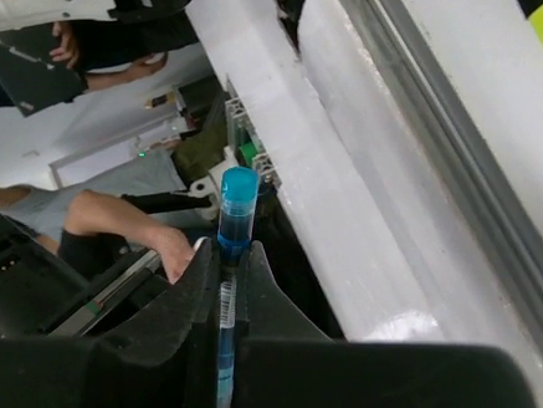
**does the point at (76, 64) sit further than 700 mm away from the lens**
yep

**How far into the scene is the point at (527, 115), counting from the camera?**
245 mm

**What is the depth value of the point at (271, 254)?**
1070 mm

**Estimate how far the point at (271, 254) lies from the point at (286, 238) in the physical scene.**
48 mm

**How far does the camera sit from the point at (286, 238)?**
1064 mm

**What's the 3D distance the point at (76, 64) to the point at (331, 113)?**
1196 mm

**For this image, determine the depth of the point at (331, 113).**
489 mm

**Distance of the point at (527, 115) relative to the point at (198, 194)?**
946 mm

